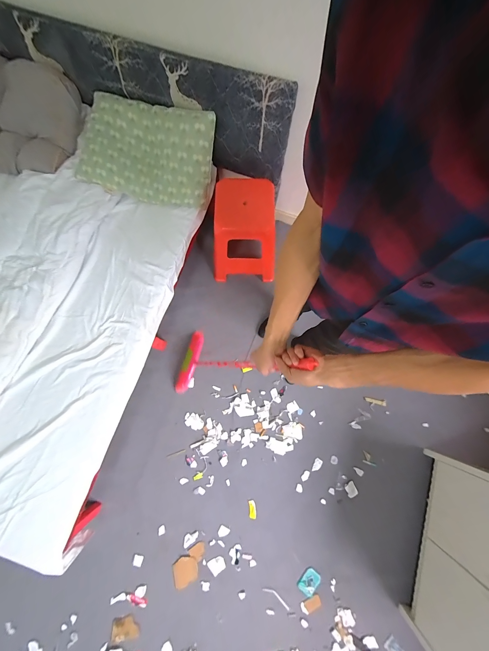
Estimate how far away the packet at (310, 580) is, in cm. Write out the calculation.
Edges: (317, 572), (301, 592)
Actual size ≈ 12.7 cm
Size in pixels = √((317 - 301)² + (592 - 572)²) = 26 px
Focal length ≈ 240 px
Distance from the camera = focal length · actual size / size in pixels = 240 · 12.7 / 26 = 117.2 cm
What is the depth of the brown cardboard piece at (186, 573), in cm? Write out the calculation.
Edges: (182, 556), (182, 589)
Actual size ≈ 16.4 cm
Size in pixels = 589 - 556 = 33 px
Distance from the camera = focal length · actual size / size in pixels = 240 · 16.4 / 33 = 119.3 cm
